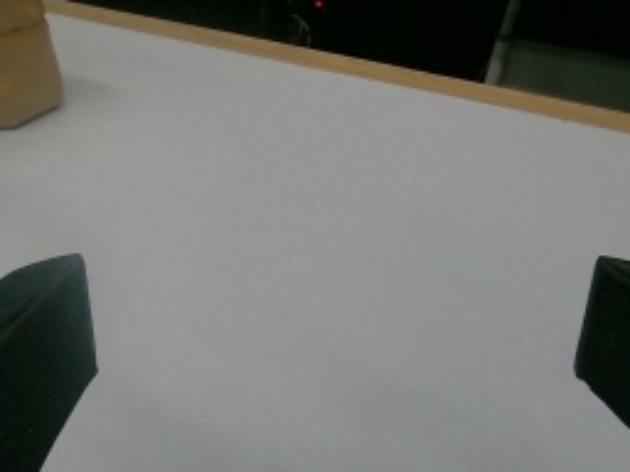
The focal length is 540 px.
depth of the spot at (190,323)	0.208 m
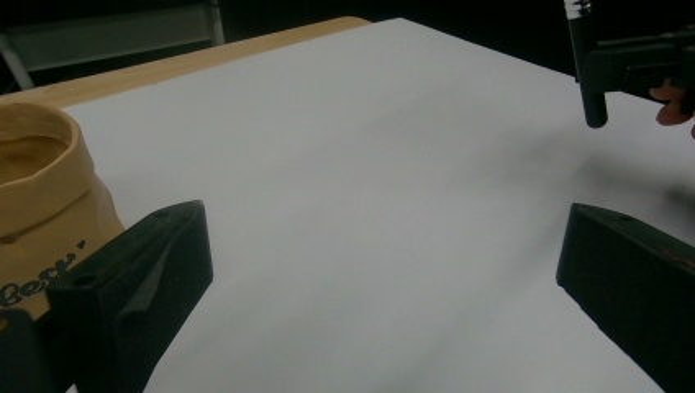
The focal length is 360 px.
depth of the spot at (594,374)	0.169 m
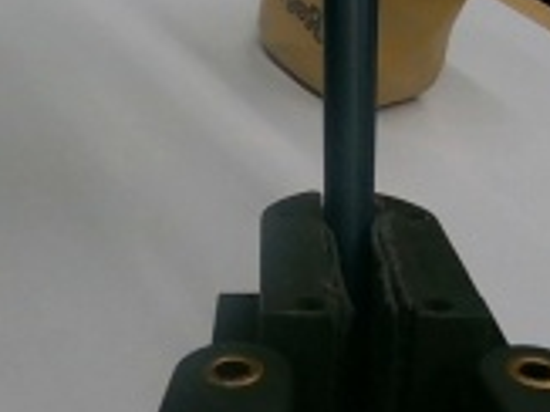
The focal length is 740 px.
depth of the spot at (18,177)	0.234 m
